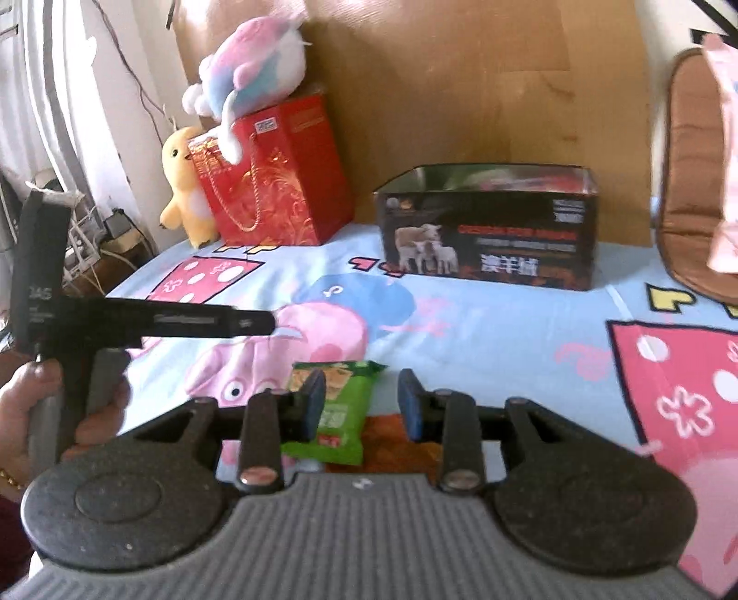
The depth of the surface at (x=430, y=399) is 0.097 metres.
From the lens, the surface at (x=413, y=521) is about 0.045 metres away.
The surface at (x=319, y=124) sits 0.411 metres from the camera.
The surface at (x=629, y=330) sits 0.186 metres from the camera.
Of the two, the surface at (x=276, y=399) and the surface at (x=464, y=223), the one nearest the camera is the surface at (x=276, y=399).
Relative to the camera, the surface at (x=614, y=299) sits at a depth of 0.217 metres.
